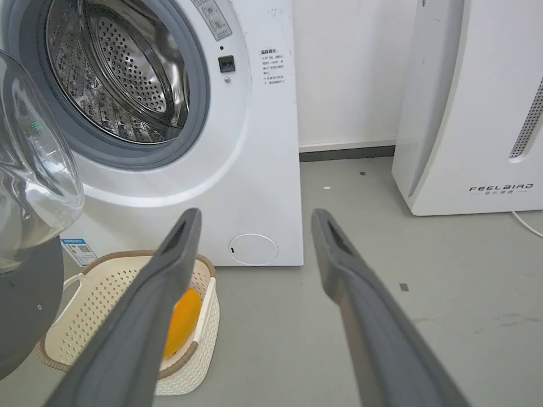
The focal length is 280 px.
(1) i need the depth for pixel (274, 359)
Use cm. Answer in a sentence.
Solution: Pixel (274, 359) lies at roughly 54.0 cm from the camera.
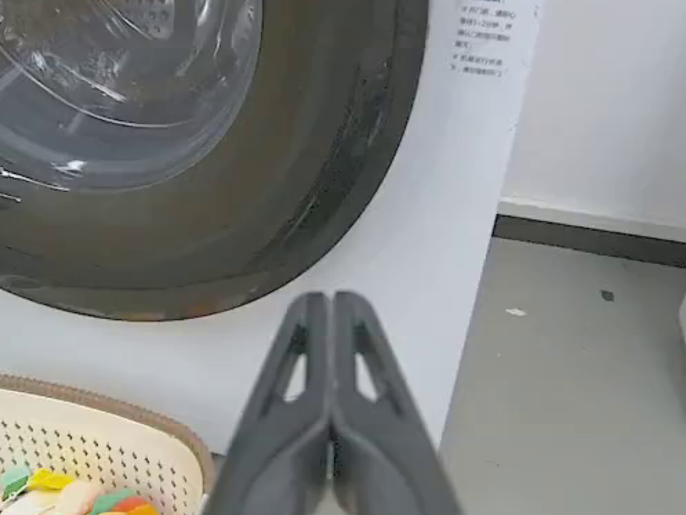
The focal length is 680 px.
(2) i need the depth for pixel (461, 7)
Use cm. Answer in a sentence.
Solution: Pixel (461, 7) lies at roughly 37.6 cm from the camera.
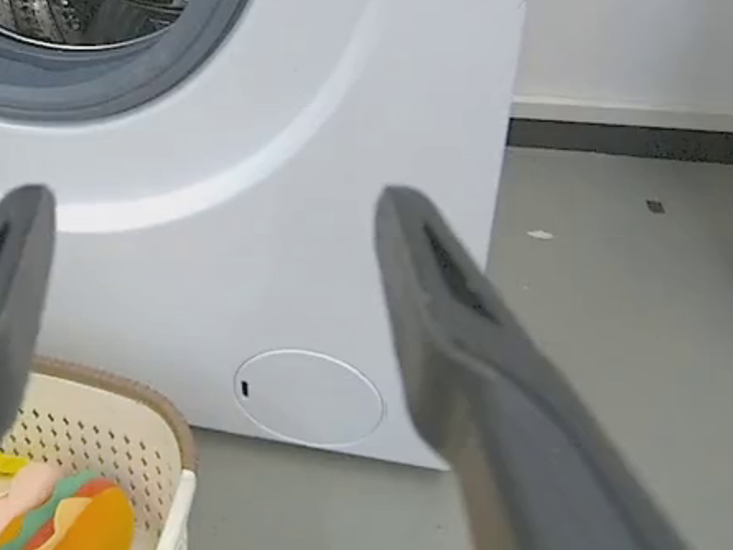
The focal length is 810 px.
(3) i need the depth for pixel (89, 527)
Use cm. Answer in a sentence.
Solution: Pixel (89, 527) lies at roughly 55.8 cm from the camera.
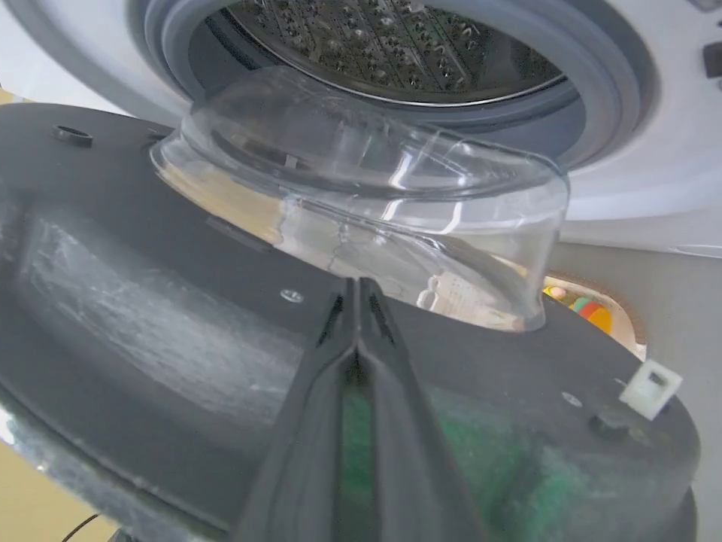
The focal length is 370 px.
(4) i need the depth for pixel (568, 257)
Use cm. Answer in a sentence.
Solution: Pixel (568, 257) lies at roughly 61.7 cm from the camera.
